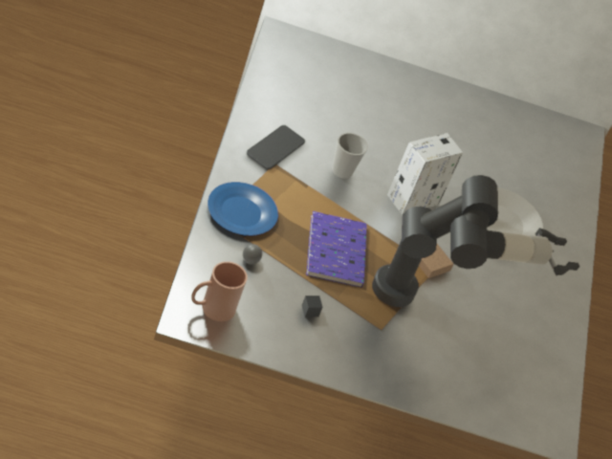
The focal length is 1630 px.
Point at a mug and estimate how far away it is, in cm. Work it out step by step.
Location: (222, 291)
Endpoints: (204, 312), (243, 270)
Apparent size = sqrt((243 - 204)^2 + (312 - 270)^2) = 57 px
True size ≈ 11.8 cm
Distance = focal length * true size / apparent size = 1630 * 11.8 / 57 = 337.4 cm
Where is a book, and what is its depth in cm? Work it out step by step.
Location: (337, 250)
Endpoints: (309, 247), (365, 251)
Apparent size = sqrt((365 - 309)^2 + (251 - 247)^2) = 56 px
True size ≈ 12.4 cm
Distance = focal length * true size / apparent size = 1630 * 12.4 / 56 = 360.9 cm
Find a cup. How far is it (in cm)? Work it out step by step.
Location: (348, 154)
Endpoints: (335, 173), (358, 134)
Apparent size = sqrt((358 - 335)^2 + (173 - 134)^2) = 45 px
True size ≈ 10.1 cm
Distance = focal length * true size / apparent size = 1630 * 10.1 / 45 = 365.8 cm
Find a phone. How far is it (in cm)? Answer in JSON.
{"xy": [275, 146], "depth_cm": 370.0}
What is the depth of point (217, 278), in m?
3.324
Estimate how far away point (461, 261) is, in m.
3.241
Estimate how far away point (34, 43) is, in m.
5.002
